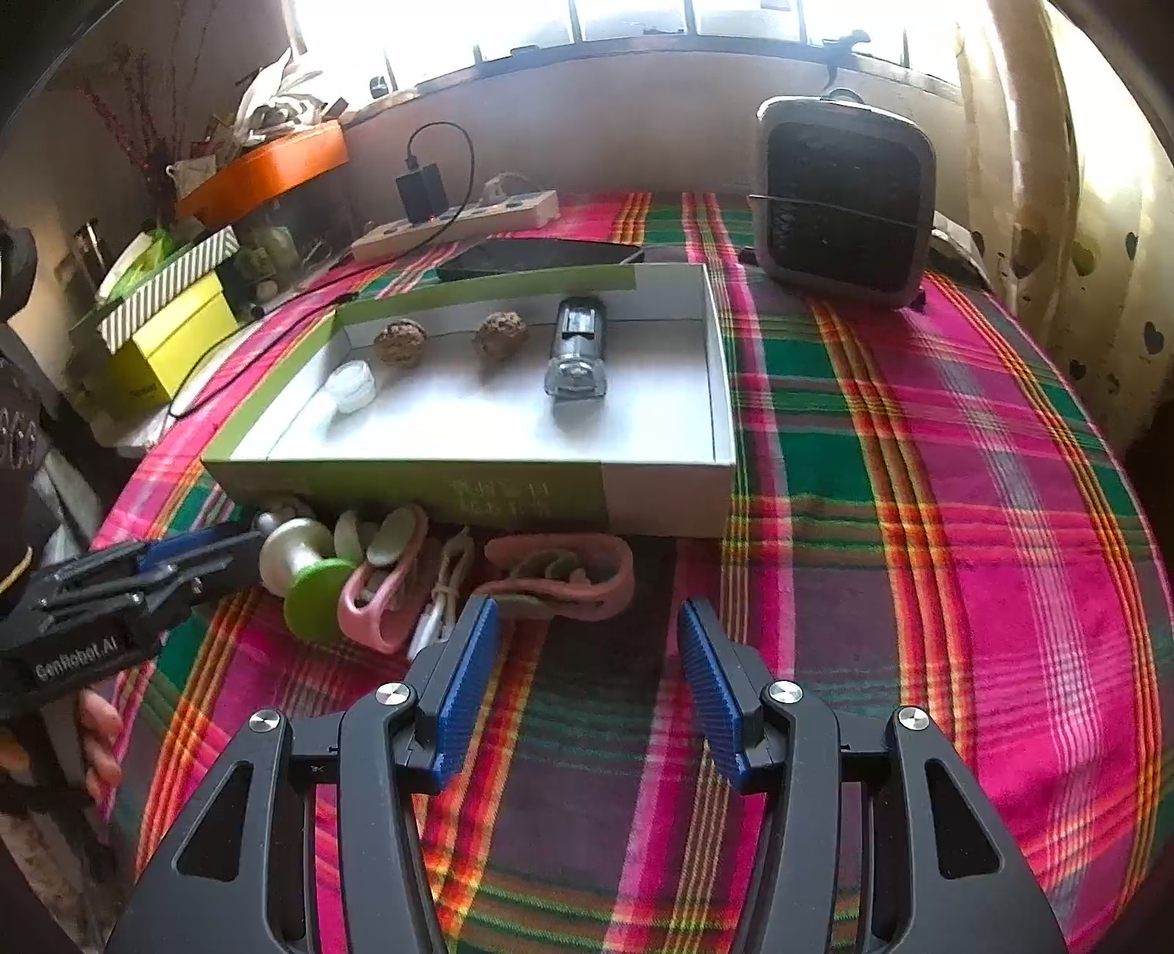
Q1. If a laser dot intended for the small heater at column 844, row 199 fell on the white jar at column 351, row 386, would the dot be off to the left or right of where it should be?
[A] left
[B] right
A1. A

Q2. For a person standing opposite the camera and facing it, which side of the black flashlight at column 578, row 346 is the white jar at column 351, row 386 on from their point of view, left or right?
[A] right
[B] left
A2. A

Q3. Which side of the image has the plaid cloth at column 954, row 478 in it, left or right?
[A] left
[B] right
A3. B

